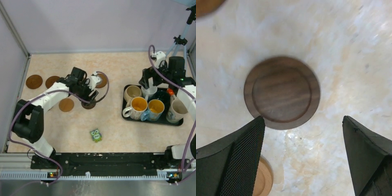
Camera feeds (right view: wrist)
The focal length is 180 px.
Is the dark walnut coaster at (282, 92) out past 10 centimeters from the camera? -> yes
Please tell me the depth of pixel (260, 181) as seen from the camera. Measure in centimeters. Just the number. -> 24.4
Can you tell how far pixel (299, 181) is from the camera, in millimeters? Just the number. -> 251
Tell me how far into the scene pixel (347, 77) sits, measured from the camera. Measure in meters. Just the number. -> 0.209
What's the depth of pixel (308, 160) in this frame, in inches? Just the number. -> 9.5
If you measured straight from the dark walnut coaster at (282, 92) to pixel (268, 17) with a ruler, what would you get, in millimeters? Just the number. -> 83
